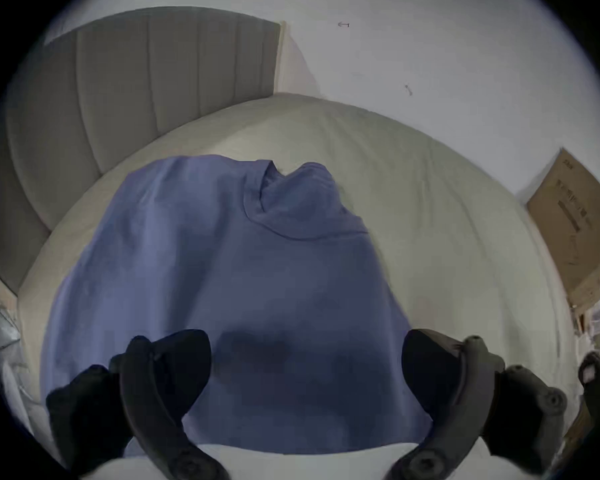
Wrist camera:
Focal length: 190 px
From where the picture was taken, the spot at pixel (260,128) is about 348 millimeters away.
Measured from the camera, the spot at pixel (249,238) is 151 millimeters away.
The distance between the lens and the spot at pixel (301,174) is 200 millimeters.
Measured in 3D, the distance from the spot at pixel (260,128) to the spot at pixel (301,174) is 234 millimeters.
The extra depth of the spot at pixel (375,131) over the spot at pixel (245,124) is 88 millimeters.
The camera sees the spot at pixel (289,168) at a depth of 249 millimeters.
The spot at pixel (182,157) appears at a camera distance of 213 millimeters.
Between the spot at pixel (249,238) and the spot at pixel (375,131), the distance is 496 millimeters.
